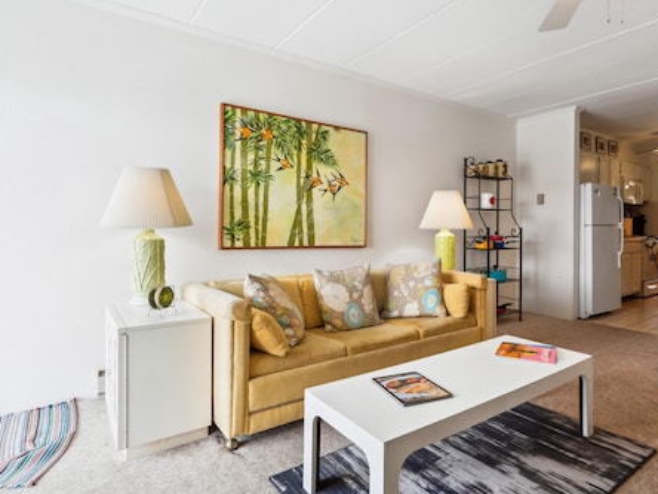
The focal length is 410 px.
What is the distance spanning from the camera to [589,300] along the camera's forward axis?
453 cm

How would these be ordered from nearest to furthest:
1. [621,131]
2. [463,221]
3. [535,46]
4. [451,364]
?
[451,364]
[535,46]
[463,221]
[621,131]

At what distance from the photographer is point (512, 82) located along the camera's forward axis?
3.73 meters

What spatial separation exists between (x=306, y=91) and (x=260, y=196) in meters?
0.98

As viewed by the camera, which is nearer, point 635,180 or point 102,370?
point 102,370

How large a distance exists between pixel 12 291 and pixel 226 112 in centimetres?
169

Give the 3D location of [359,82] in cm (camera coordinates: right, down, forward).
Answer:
(29, -149, 370)

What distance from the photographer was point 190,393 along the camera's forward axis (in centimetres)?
213

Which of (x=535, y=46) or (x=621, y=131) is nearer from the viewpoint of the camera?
(x=535, y=46)

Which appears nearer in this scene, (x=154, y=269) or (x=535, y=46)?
(x=154, y=269)

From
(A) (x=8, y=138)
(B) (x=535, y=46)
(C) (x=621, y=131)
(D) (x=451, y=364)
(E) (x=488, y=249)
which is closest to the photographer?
(D) (x=451, y=364)

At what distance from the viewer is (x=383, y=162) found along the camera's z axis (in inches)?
153

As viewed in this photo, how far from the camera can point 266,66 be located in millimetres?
3244

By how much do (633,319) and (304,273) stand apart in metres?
3.99

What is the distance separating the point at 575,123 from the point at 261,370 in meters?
4.40

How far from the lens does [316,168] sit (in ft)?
11.3

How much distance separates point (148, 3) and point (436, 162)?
2.85 m

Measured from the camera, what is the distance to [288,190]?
3.34 metres

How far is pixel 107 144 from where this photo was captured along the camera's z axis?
8.94ft

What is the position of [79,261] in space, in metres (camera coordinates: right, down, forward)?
(-1.49, 0.09, 2.67)

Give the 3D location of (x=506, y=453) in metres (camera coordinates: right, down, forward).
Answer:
(0.84, 0.97, 1.87)

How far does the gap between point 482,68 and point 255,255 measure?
2482 millimetres

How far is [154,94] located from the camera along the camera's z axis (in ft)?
9.36
